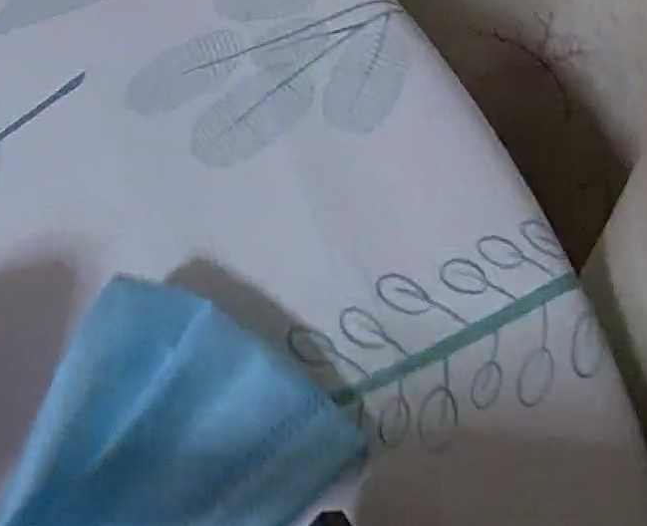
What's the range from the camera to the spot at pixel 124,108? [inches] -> ~7.0in
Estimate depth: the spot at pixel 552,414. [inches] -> ~5.0in
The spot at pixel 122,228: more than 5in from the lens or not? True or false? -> true
